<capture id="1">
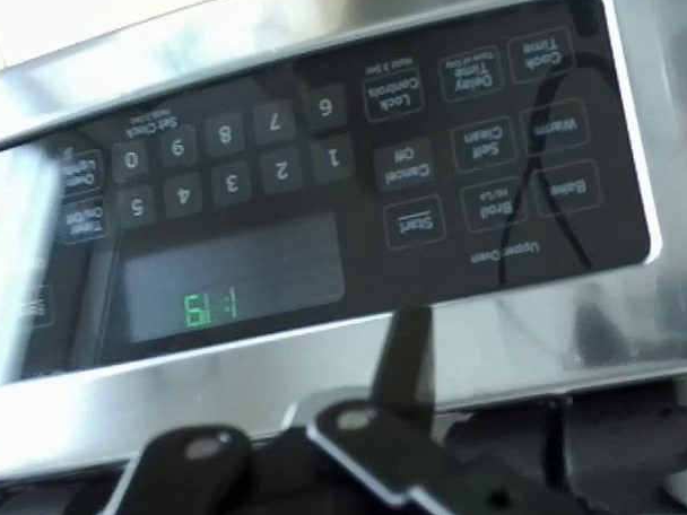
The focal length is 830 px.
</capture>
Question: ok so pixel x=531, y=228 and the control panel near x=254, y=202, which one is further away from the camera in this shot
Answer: control panel near x=254, y=202

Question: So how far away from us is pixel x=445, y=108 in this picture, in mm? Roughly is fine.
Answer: 260

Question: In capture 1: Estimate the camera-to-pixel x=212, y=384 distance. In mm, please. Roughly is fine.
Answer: 290

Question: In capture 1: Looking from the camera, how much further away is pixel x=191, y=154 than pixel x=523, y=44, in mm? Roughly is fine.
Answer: 48

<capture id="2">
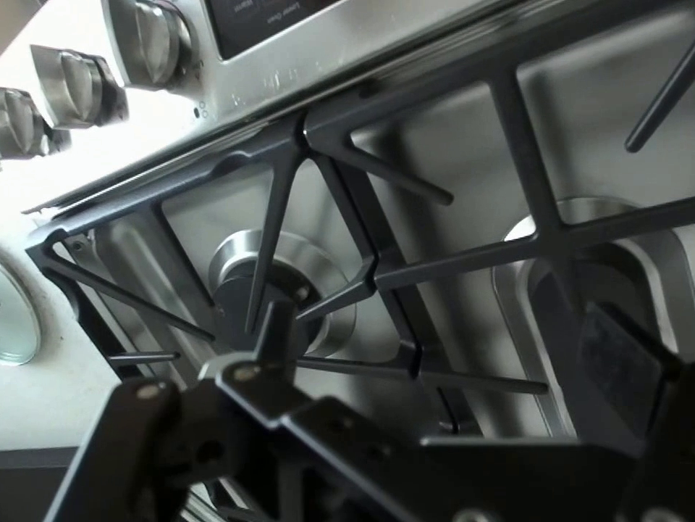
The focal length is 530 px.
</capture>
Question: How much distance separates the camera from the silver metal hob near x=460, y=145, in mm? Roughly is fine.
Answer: 313

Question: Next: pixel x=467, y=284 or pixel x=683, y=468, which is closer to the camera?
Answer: pixel x=683, y=468

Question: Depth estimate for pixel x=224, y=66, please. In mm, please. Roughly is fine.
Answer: 305

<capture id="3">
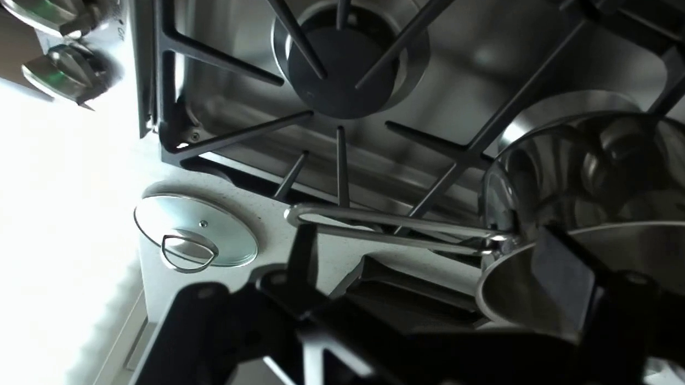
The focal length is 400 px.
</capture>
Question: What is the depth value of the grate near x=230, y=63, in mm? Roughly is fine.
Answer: 292

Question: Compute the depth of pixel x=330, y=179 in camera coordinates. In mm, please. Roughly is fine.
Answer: 432

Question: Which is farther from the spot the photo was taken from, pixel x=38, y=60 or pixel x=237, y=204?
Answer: pixel x=237, y=204

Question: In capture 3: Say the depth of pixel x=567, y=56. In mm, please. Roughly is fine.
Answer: 247

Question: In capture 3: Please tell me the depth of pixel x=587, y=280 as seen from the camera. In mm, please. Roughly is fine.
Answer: 125

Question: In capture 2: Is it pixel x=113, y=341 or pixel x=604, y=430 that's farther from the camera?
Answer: pixel x=113, y=341

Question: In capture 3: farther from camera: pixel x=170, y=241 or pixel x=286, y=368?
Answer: pixel x=170, y=241

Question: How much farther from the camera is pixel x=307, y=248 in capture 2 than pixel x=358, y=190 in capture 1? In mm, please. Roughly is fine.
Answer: 149

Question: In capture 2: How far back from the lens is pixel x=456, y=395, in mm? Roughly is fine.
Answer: 388

